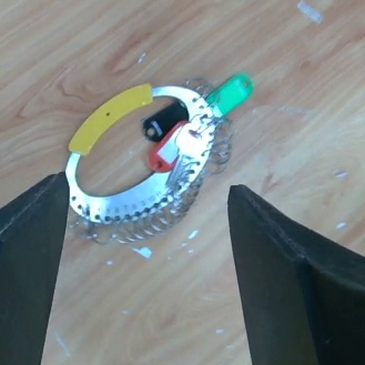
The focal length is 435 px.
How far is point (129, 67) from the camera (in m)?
0.366
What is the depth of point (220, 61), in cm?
37.2
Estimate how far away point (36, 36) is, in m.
0.363
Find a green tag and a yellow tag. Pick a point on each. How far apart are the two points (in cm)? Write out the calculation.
Green tag: pixel (232, 93), depth ~ 36.3 cm
Yellow tag: pixel (110, 117), depth ~ 34.7 cm
Difference across the image ~ 10.3 cm
Depth difference = 36.3 - 34.7 = 1.6 cm
Total distance = sqrt(difference across the image**2 + depth difference**2) = sqrt(10.3**2 + 1.6**2) = 10.4 cm
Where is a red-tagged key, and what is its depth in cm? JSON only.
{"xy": [169, 149], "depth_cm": 34.7}
